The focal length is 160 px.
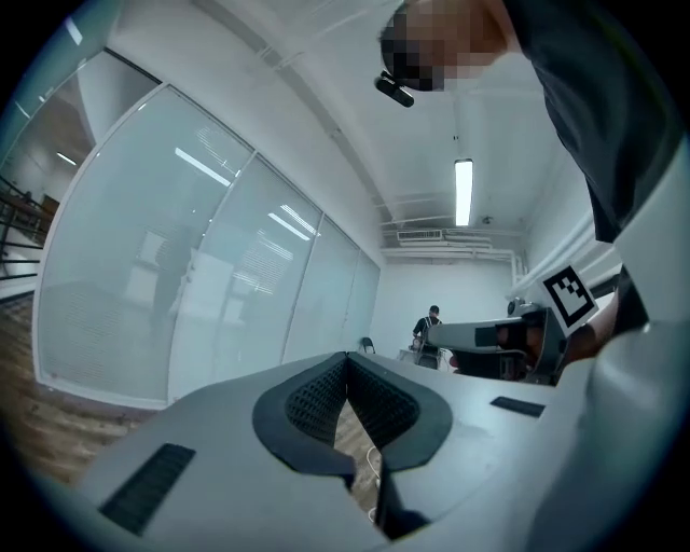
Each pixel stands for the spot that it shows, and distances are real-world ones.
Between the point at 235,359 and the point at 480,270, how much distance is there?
422.2 centimetres

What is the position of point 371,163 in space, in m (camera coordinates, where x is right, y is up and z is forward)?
(0.405, 1.642, 2.119)

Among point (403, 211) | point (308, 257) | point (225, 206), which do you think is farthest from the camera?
point (403, 211)

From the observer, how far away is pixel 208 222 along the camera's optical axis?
976 millimetres

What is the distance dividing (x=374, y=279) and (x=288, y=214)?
2.395 meters

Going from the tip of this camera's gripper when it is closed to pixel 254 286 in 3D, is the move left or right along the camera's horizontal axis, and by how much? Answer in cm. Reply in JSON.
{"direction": "left", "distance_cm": 80.6}

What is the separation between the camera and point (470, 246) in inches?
104.94

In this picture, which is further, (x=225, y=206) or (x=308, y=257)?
(x=308, y=257)

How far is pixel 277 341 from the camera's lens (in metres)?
1.564

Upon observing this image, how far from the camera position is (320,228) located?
202.0 cm

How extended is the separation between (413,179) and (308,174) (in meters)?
1.696

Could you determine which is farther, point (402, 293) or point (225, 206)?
point (402, 293)

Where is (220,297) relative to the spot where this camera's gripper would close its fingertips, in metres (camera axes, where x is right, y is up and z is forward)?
(-0.980, -0.127, 0.987)

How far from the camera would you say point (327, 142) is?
1.962 m

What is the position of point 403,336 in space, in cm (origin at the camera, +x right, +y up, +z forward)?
(124.5, -131.2, 316.0)

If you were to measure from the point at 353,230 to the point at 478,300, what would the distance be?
110.32 inches

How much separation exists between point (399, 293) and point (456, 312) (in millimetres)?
1254

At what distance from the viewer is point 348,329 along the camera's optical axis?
2.721m

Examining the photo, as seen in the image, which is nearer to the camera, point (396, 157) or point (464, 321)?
point (396, 157)

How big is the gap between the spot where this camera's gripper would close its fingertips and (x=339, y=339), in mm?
2571

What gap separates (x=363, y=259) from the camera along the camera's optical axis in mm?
3019

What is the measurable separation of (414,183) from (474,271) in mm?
2187

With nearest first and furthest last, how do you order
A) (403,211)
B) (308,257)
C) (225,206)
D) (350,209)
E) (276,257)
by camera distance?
(225,206), (276,257), (308,257), (350,209), (403,211)

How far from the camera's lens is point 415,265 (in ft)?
11.636

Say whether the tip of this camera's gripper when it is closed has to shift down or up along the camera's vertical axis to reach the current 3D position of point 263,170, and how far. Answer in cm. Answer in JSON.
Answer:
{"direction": "up", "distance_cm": 103.5}

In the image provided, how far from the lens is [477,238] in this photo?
2622 mm

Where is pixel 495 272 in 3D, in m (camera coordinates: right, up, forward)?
(3.108, 0.040, 2.634)
